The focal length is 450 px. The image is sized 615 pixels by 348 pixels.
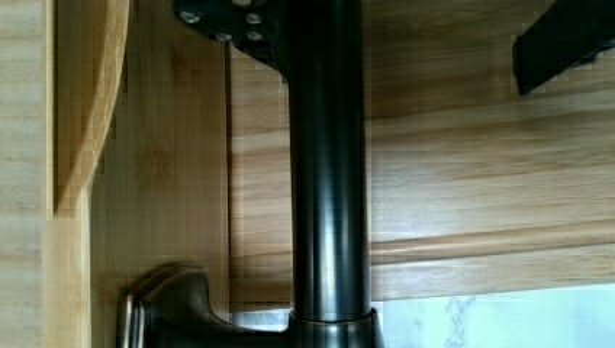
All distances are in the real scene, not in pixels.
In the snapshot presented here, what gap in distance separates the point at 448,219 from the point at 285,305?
79mm

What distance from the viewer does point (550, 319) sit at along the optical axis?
0.192m

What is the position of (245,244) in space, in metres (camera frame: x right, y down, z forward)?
(-0.030, 0.033, 0.197)

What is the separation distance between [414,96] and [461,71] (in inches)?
0.86

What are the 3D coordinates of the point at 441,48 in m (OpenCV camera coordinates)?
(0.053, -0.051, 0.188)

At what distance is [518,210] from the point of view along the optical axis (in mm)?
184

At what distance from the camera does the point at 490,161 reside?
0.185 meters

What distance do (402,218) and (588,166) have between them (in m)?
0.076

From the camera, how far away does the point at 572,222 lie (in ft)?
0.593

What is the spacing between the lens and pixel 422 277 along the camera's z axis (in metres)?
0.189

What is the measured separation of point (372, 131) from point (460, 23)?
5.7 centimetres

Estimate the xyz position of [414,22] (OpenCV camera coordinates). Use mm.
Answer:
(42, -62, 190)

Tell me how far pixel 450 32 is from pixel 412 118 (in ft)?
0.127

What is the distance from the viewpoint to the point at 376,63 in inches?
7.56

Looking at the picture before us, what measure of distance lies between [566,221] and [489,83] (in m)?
0.064

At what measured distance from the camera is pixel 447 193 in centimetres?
18.8

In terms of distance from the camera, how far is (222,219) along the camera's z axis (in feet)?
0.609

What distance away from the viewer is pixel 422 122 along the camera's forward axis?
0.189 m
